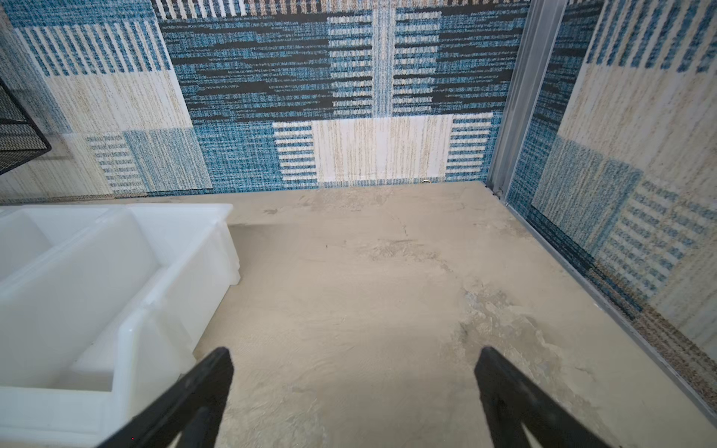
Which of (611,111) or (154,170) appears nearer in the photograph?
(611,111)

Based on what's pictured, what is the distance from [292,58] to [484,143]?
36.2 cm

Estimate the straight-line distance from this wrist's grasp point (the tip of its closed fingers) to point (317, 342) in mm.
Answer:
147

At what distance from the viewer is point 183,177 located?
496 mm

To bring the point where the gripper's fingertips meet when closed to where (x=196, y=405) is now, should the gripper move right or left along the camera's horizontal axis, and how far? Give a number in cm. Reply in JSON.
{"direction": "left", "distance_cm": 4.6}

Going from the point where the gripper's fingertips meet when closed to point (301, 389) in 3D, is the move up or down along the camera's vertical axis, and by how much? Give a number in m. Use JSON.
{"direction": "down", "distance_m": 0.074}

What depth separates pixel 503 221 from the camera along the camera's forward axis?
1.202 feet

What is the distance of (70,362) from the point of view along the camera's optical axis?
0.708 ft

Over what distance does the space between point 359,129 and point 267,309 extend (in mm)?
325

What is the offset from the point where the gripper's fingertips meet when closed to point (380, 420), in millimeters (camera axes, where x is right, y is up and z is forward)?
(19, -84, 87)

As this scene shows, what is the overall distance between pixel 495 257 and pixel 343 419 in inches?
9.55

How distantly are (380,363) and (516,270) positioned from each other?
19.6 cm

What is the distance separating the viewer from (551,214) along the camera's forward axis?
1.236 ft

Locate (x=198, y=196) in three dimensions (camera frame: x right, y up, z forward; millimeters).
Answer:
(-285, 40, 461)

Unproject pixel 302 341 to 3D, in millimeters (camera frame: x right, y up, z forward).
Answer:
(-47, -103, 230)

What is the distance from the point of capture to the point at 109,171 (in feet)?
1.595

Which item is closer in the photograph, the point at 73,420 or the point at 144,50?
the point at 73,420

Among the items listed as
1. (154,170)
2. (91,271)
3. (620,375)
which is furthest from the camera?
(154,170)

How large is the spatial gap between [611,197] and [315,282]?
0.350m

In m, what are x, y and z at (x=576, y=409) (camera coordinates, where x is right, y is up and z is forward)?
(0.162, -0.129, 0.184)

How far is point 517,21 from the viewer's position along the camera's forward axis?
1.233 ft

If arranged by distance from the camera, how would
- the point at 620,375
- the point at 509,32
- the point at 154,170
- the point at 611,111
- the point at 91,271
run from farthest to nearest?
the point at 154,170
the point at 509,32
the point at 611,111
the point at 91,271
the point at 620,375

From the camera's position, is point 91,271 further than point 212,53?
No

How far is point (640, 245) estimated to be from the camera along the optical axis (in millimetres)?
262

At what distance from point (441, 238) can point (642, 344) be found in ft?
0.649

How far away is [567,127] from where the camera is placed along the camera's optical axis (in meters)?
0.341

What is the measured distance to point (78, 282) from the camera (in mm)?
224
